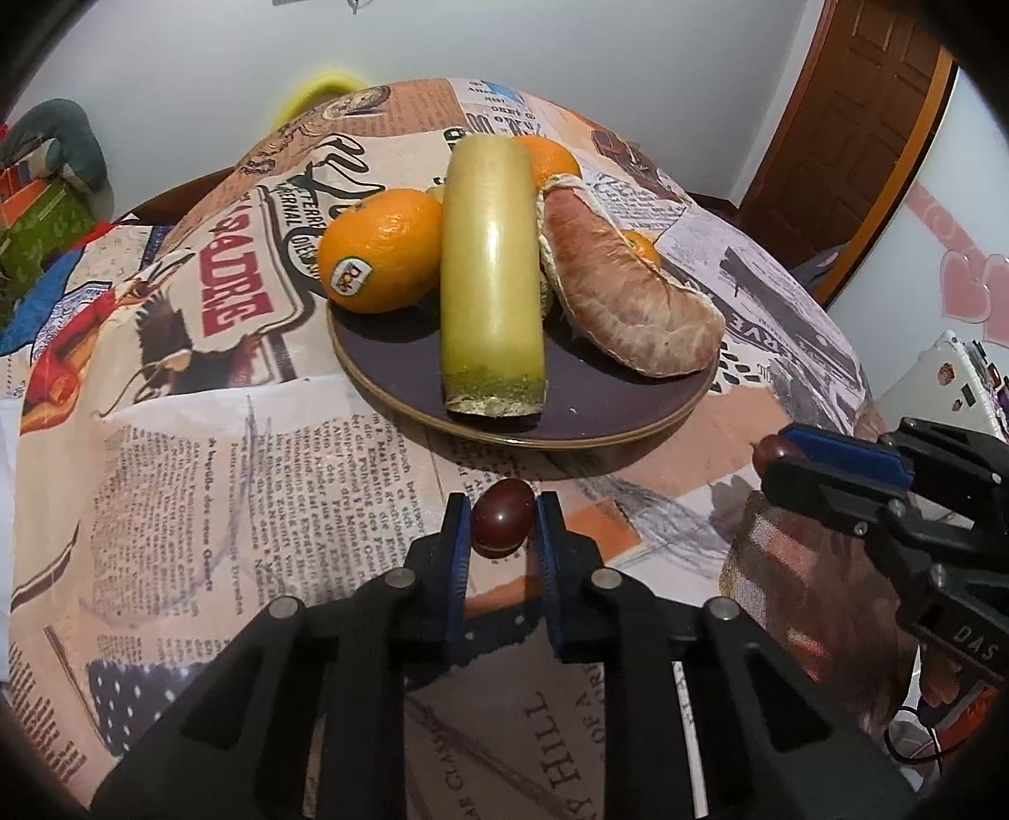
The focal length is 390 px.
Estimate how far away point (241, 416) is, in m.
0.128
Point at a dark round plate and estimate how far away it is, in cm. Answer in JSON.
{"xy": [606, 404], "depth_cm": 15.2}
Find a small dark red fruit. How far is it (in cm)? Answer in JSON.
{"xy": [503, 519], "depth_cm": 11.6}
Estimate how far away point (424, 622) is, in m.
0.069
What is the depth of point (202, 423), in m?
0.120
